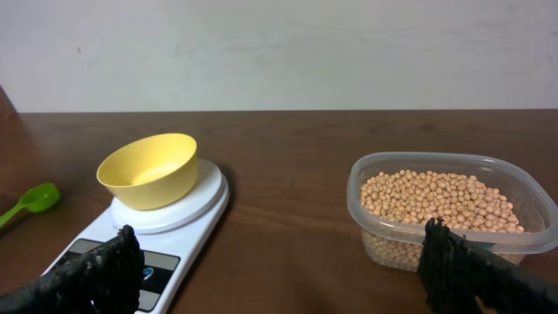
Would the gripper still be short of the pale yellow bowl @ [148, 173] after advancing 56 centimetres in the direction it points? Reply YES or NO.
NO
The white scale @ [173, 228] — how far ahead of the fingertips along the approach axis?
around 17 centimetres
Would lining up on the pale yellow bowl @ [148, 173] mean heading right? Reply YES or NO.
NO
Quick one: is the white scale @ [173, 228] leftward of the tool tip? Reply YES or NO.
YES
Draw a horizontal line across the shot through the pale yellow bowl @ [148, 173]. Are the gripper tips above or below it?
below
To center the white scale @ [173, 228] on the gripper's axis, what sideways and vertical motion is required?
11 centimetres to the left / 13 centimetres down
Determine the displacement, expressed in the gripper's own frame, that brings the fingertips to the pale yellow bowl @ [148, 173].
17 centimetres to the left / 11 centimetres down / 26 centimetres forward
